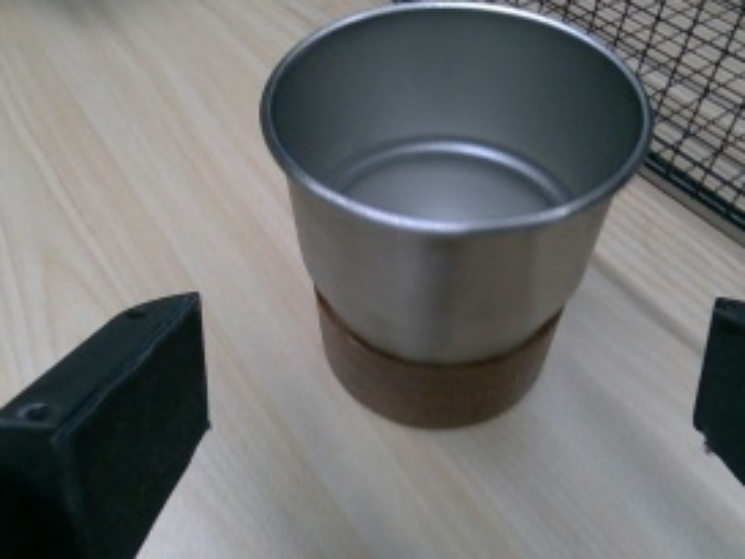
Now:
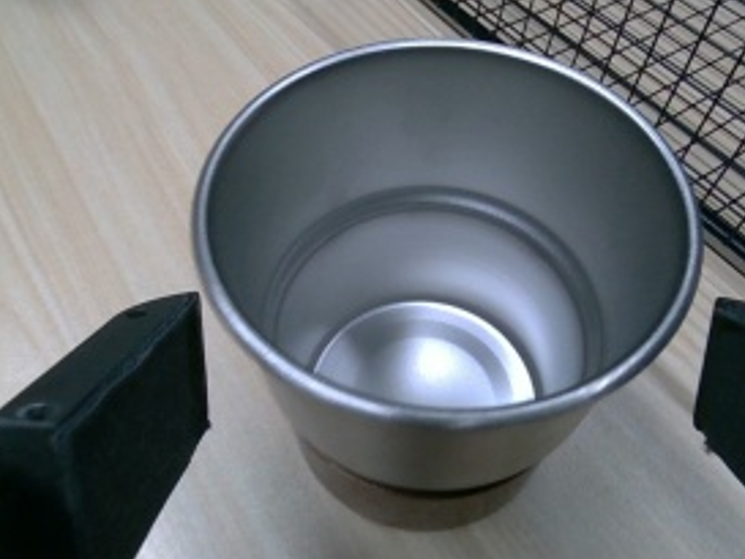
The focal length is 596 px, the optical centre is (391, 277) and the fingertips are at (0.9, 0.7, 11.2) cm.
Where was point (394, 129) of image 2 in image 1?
[406, 82]
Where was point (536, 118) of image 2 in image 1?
[521, 65]
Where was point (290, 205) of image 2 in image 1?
[324, 145]
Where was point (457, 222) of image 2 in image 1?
[458, 166]
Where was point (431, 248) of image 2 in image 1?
[437, 188]
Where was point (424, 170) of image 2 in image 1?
[431, 120]
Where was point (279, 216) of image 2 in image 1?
[315, 149]
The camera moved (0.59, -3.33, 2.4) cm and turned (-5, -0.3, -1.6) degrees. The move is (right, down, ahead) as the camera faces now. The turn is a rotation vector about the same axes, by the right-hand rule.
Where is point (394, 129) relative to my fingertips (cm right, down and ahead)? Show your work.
In image 1: (406, 82)
Lens distortion: small
With the camera's turn undone = (406, 82) rotated by (5, 0.3, 1.6) degrees = (416, 23)
Parallax in y = 23 - 129 = -106 px
Pixels from centre = 23 - 277 = -254 px
Depth = (focal length * move down - pixels from centre * move ahead) / parallax = (596 * (-3.33) - (-254) * 2.4) / (-106) = (-1984.68 - (-609.6)) / (-106) = -1375.08 / (-106) = 13.0 cm
Right of the camera = (x - centre x) * depth / focal length = (394 - 391) * 13.0 / 596 = 0.1 cm
Down from the camera = (y - centre y) * depth / focal length = (129 - 277) * 13.0 / 596 = -3.2 cm
Offset = (right, down, depth) - fingertips = (0.1, -3.2, 13.0) - (0.9, 0.7, 11.2) = (-0.8, -3.9, 1.8) cm
Would closing now pinch that exact spot? no
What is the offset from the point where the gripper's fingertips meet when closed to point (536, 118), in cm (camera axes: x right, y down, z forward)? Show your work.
In image 1: (521, 65)
Lens distortion: small
With the camera's turn undone = (521, 65) rotated by (5, 0.3, 1.6) degrees = (536, 8)
Parallax in y = 8 - 118 = -110 px
Pixels from centre = 8 - 277 = -269 px
Depth = (focal length * move down - pixels from centre * move ahead) / parallax = (596 * (-3.33) - (-269) * 2.4) / (-110) = (-1984.68 - (-645.6)) / (-110) = -1339.08 / (-110) = 12.2 cm
Right of the camera = (x - centre x) * depth / focal length = (536 - 391) * 12.2 / 596 = 3.0 cm
Down from the camera = (y - centre y) * depth / focal length = (118 - 277) * 12.2 / 596 = -3.3 cm
Offset = (right, down, depth) - fingertips = (3.0, -3.3, 12.2) - (0.9, 0.7, 11.2) = (2.1, -4.0, 1.0) cm
Would closing now pinch that exact spot? no
